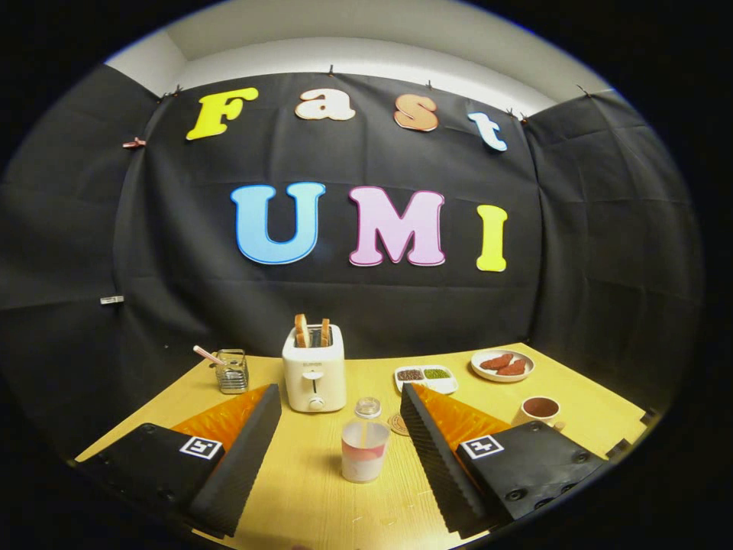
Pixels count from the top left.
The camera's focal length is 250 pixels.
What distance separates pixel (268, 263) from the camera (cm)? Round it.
74
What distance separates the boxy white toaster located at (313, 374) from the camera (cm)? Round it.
40
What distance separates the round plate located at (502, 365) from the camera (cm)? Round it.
59
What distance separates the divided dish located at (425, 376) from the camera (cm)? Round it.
59
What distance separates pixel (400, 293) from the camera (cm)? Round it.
85
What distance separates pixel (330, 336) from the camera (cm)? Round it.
53
